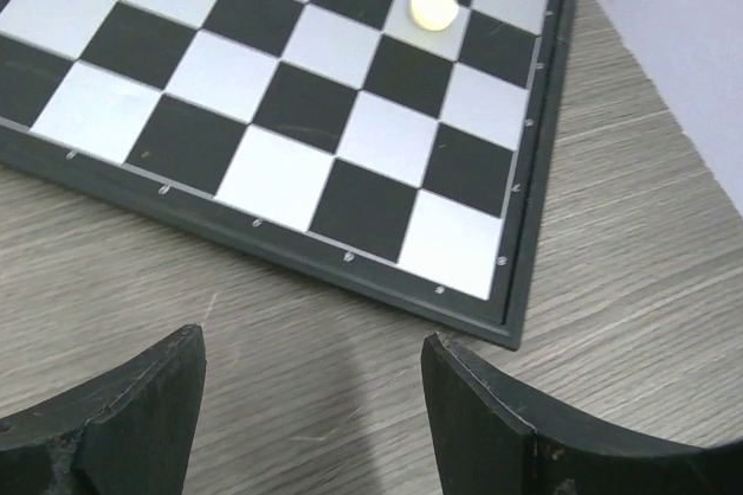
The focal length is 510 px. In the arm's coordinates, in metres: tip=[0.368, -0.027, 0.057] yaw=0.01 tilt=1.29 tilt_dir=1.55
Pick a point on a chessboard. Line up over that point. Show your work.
Chessboard: at (321, 133)
Going straight down, the gripper lands at: (298, 378)
Error right in the image ≈ 0.004 m
Error up in the image ≈ 0.093 m
Image right, in the arm's axes = (cos(yaw), sin(yaw)) = (cos(0.01), sin(0.01)) = (1.000, 0.010)
Image up, in the arm's axes = (-sin(yaw), cos(yaw)) = (-0.010, 1.000)
Move = error right × image right + error up × image up = 0.004 × (1.000, 0.010) + 0.093 × (-0.010, 1.000) = (0.003, 0.093) m
Goal = tip + move = (0.368, -0.027) + (0.003, 0.093) = (0.371, 0.066) m
Distance to move = √(0.003² + 0.093²) = 0.093 m
Lined up to begin with (within 0.02 m)? 0.093 ≥ 0.02, so no
